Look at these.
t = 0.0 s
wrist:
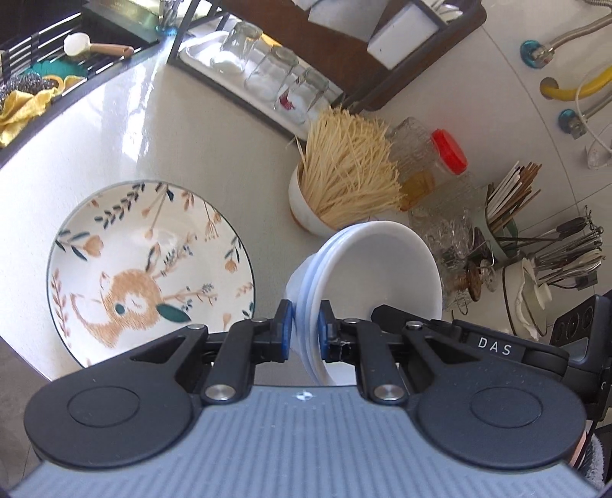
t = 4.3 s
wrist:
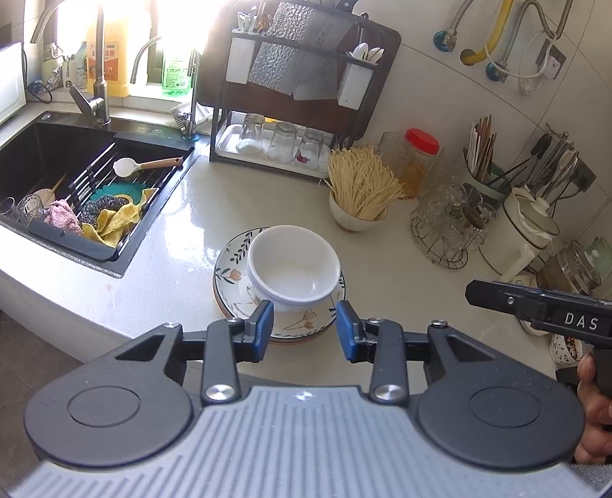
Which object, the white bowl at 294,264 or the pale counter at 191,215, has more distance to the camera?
The pale counter.
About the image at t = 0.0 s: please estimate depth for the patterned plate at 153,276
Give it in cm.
About 22.1cm.
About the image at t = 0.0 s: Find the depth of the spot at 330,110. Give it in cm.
About 33.3cm.
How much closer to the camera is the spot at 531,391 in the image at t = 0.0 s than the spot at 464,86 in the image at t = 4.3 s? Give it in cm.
50.8cm.
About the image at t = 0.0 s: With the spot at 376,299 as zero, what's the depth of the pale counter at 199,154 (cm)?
About 11.6cm.
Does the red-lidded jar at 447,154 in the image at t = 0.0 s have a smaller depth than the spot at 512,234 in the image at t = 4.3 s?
Yes.
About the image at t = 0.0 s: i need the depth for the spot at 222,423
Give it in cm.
About 4.8cm.
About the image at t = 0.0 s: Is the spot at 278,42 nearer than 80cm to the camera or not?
Yes.
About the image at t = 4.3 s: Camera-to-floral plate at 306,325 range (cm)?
About 36.3cm.
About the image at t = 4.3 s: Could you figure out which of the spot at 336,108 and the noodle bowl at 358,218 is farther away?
The spot at 336,108.
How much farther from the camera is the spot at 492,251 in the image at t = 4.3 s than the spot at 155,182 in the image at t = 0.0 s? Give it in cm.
38.8cm.
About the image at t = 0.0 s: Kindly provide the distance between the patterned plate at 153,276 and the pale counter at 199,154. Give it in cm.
About 17.5cm.
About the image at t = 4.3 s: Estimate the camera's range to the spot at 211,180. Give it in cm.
About 55.5cm.
